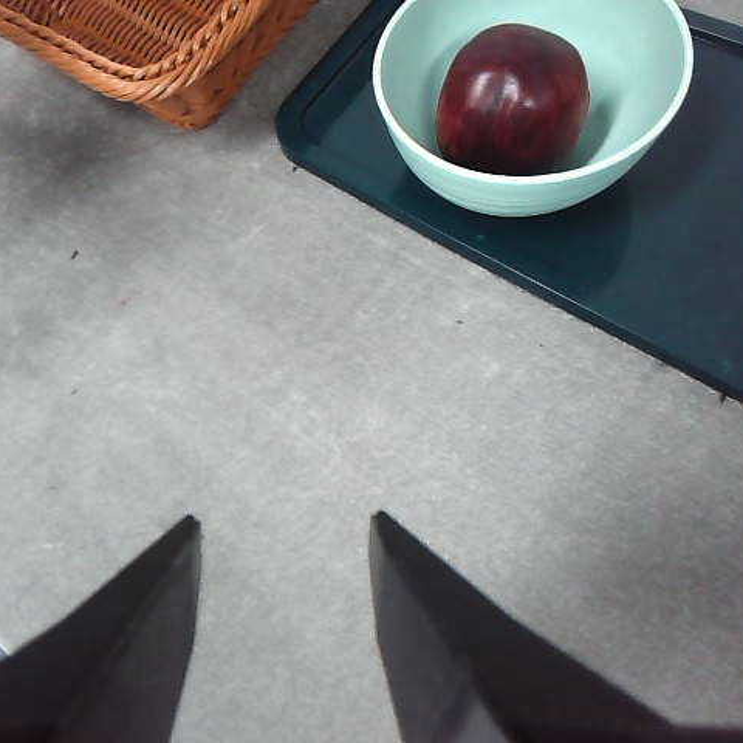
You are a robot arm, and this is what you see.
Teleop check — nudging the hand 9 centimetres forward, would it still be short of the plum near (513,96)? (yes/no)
Yes
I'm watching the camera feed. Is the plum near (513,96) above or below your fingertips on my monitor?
In the picture, the plum near (513,96) is above the fingertips.
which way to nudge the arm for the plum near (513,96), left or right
Right, I think.
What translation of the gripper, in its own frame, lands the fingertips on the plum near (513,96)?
The gripper should go 9.0 centimetres to the right, 7.2 centimetres up and 18.9 centimetres forward.
